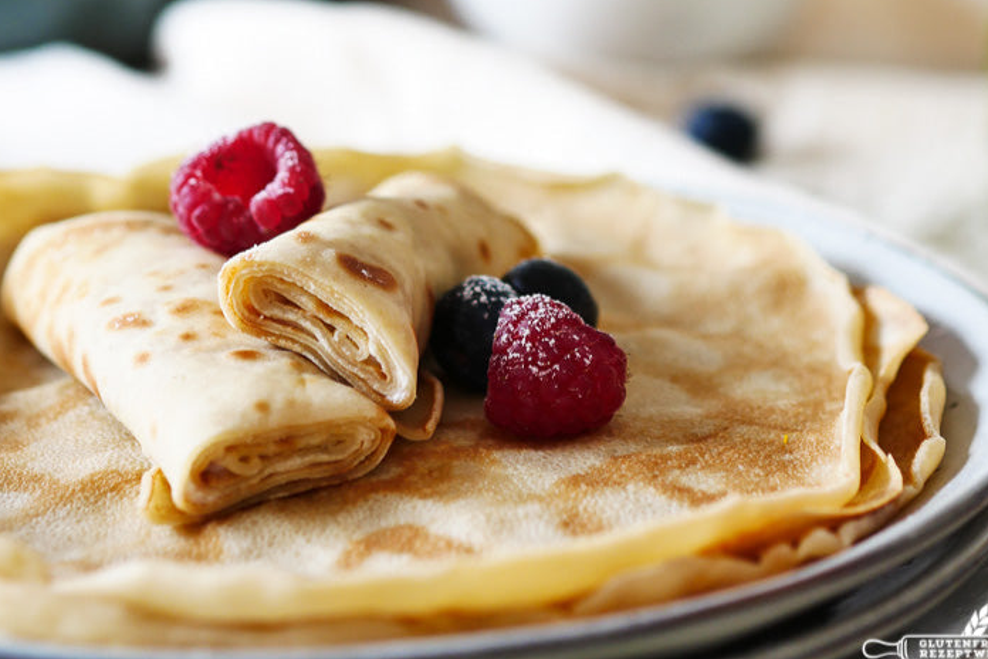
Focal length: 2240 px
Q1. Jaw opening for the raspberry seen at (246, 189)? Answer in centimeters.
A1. 1.8 cm

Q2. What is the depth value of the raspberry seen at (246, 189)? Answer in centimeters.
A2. 36.4 cm

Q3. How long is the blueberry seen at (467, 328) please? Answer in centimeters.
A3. 1.7 cm

